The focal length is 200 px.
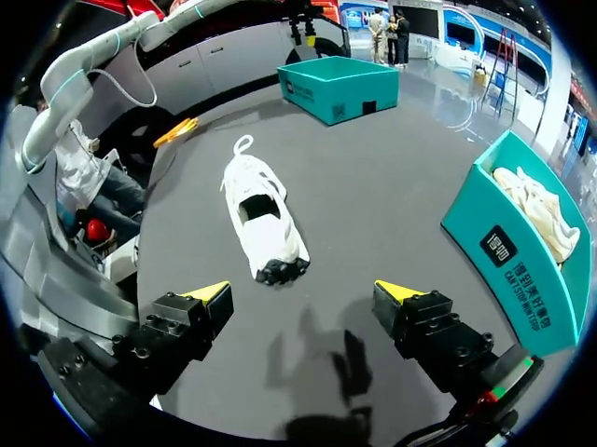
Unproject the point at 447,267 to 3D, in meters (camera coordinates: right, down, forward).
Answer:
(0.236, 0.084, 0.246)

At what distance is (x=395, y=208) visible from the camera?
33.1 cm

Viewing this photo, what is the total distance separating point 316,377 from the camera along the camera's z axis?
195mm

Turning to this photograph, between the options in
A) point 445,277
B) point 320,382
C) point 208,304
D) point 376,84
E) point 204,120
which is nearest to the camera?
point 208,304

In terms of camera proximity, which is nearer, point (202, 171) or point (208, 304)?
point (208, 304)

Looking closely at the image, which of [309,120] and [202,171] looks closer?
[202,171]

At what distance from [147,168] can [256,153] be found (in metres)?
2.518

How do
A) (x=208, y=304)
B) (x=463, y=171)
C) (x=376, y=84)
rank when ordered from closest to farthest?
(x=208, y=304)
(x=463, y=171)
(x=376, y=84)

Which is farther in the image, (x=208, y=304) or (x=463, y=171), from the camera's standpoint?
(x=463, y=171)

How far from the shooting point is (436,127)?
0.472m

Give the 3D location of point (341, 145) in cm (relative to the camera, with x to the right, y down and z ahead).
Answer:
(10.3, -17.3, 46.2)

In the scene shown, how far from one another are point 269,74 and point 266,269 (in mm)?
2750

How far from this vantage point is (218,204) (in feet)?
1.350

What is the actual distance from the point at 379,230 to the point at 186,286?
0.357 metres

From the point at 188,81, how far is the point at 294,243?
2609 mm

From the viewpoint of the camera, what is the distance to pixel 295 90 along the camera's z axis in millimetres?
597

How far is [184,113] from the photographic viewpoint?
77.27 inches

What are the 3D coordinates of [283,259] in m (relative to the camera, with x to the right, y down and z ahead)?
(-0.021, 0.053, 0.234)

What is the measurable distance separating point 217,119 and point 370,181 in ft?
2.320

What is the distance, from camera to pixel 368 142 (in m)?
0.457

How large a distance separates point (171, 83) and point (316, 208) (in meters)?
2.578

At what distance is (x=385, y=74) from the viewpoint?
1.478ft

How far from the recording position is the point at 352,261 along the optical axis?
290 mm
